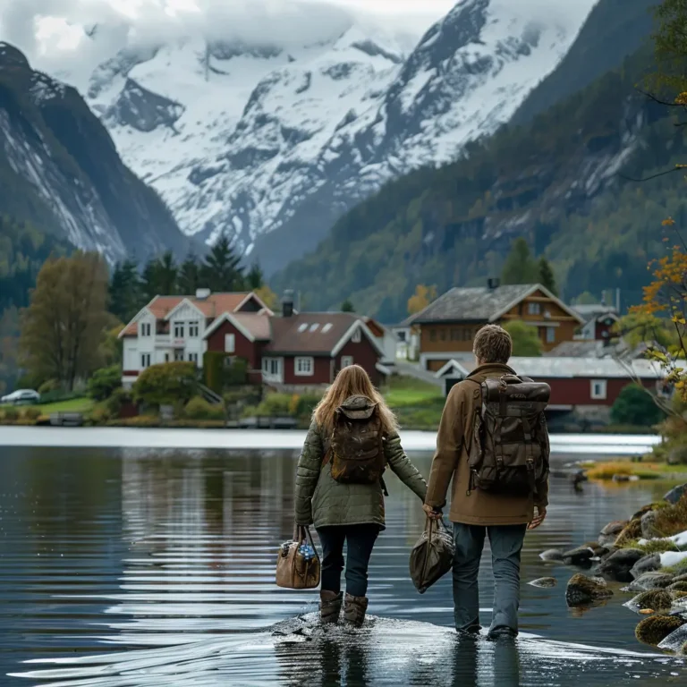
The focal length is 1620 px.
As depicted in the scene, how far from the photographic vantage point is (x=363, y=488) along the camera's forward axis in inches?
486

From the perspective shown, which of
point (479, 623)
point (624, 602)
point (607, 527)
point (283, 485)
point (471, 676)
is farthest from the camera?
point (283, 485)

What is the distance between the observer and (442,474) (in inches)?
457

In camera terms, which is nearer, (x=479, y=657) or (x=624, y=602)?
(x=479, y=657)

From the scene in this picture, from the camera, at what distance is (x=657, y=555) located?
59.6ft

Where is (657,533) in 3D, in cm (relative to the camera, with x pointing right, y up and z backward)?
(401, -242, -2059)

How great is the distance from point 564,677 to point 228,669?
228 cm

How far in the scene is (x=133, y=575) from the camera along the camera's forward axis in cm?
1808

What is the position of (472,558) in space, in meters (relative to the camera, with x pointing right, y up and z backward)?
(0.96, -1.59, -11.96)

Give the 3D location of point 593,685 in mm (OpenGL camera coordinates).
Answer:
(1620, -2218, -10477)

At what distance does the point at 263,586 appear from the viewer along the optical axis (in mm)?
17188

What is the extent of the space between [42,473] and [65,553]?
75.0 ft

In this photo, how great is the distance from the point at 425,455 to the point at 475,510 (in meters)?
45.0

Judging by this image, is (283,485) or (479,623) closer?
(479,623)

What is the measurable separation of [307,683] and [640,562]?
8620 mm

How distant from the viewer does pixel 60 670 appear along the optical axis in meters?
11.4

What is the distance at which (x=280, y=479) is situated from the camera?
133 feet

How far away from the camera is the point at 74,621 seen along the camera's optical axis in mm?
14086

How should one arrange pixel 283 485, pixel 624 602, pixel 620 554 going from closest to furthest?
pixel 624 602
pixel 620 554
pixel 283 485

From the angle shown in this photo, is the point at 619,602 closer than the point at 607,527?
Yes

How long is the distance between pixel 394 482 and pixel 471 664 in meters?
32.1

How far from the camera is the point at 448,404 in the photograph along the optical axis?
455 inches

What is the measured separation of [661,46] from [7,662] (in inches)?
532
